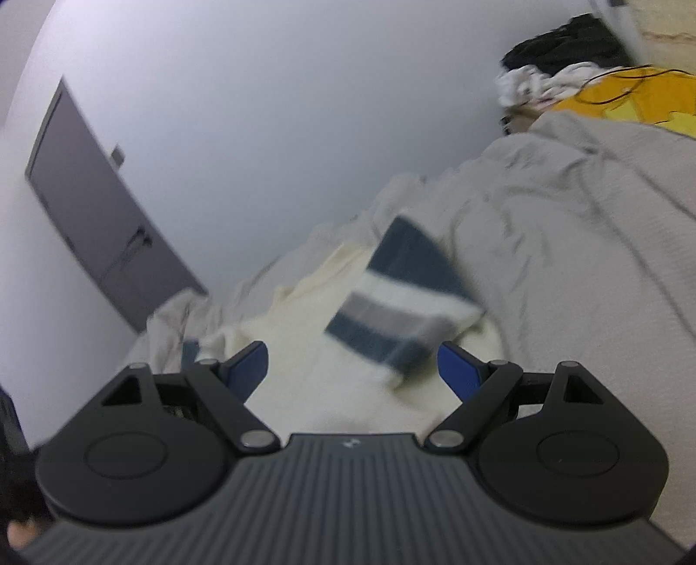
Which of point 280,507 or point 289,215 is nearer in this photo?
point 280,507

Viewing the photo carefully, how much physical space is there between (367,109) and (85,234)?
5.361 ft

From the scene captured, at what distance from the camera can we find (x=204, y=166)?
3.733 feet

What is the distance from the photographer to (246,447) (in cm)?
5.5

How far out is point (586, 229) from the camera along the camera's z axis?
29.7 centimetres

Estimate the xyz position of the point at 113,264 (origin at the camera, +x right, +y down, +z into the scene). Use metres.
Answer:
(-1.351, -0.081, 1.428)

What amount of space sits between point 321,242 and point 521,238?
1.573 feet

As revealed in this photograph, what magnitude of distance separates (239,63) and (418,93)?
2.113ft

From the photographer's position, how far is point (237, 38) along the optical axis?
0.858 meters

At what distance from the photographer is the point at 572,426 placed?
0.053 m

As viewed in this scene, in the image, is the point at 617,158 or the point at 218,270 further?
the point at 218,270

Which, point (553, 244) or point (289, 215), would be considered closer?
point (553, 244)

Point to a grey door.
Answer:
(95, 217)

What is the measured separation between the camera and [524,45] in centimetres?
71.8

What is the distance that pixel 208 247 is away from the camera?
1343 mm

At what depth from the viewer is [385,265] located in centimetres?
37.8

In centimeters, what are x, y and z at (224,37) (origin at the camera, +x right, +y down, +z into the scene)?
(-47.8, -87.1, 85.0)

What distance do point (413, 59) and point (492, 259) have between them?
882 mm
